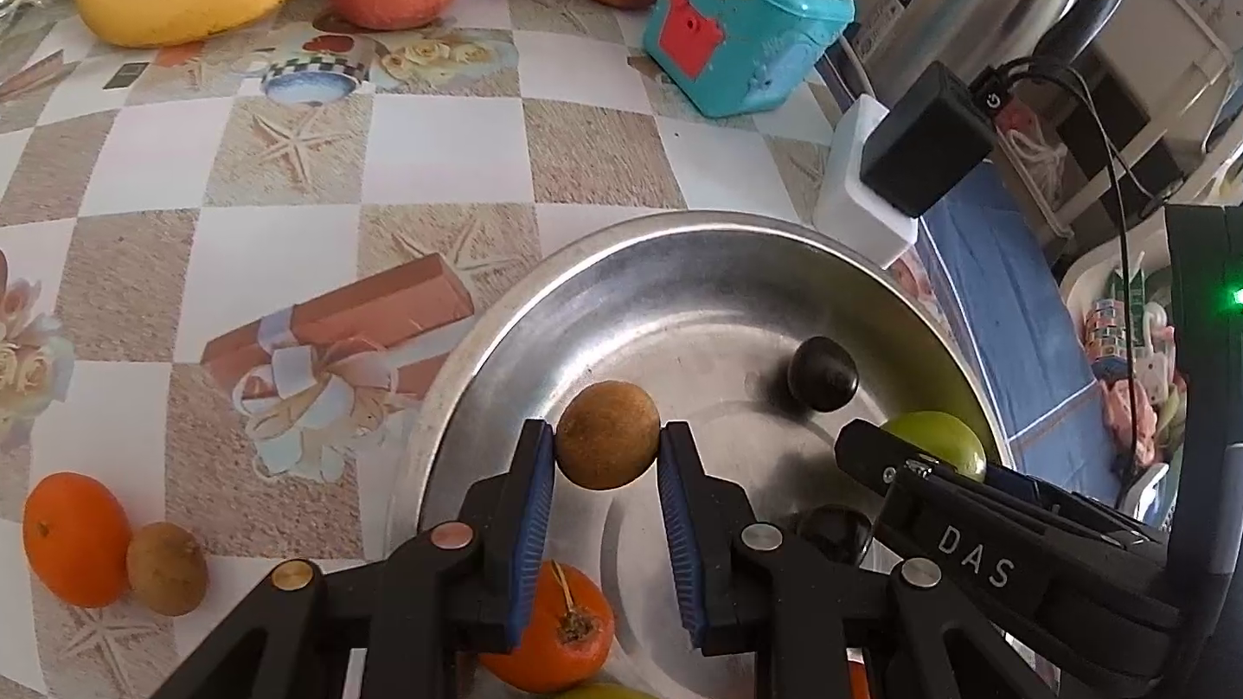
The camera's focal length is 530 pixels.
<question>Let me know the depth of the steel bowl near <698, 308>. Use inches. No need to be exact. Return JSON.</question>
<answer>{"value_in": 7}</answer>
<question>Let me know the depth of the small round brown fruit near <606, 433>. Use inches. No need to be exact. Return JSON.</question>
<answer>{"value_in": 4}</answer>
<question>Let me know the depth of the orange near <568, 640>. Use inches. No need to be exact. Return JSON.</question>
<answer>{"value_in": 4}</answer>
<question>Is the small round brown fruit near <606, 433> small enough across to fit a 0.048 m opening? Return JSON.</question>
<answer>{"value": true}</answer>
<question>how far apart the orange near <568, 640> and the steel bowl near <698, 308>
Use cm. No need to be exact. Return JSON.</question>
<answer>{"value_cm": 12}</answer>
